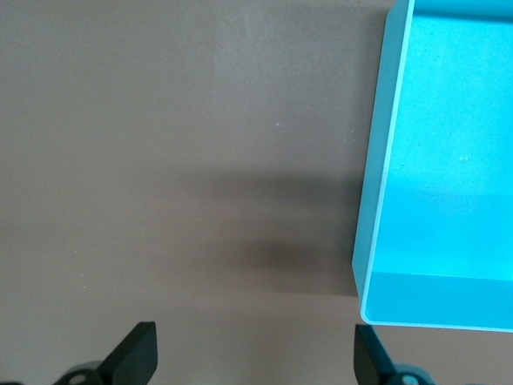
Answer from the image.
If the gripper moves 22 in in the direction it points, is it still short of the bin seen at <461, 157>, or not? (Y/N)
N
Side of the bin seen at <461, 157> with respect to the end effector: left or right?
Right for the bin seen at <461, 157>.
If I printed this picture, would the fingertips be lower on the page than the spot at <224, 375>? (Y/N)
N.
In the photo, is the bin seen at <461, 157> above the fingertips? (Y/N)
Y.
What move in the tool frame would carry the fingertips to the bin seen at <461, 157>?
You'd move 8.7 in right, 3.7 in up and 9.2 in forward.
